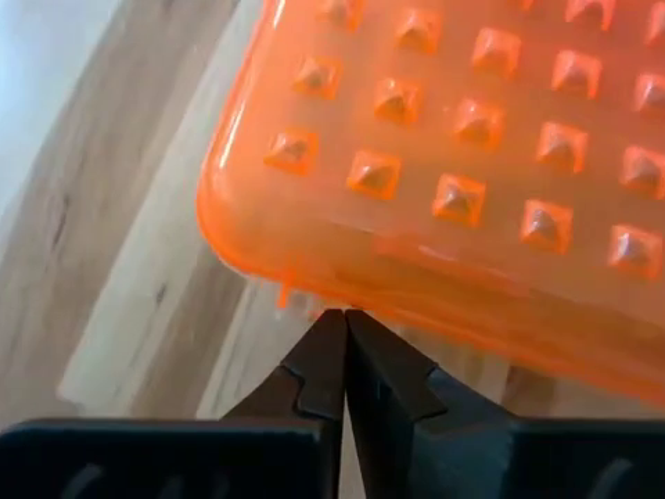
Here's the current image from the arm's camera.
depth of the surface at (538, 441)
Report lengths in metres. Around 0.036 metres.
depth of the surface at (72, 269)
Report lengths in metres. Around 0.150 metres.
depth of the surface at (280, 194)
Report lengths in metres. Around 0.106 metres.
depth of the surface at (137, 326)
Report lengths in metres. Around 0.147 metres.
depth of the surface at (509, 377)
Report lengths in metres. Around 0.147 metres.
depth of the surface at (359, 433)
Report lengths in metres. Around 0.088 metres.
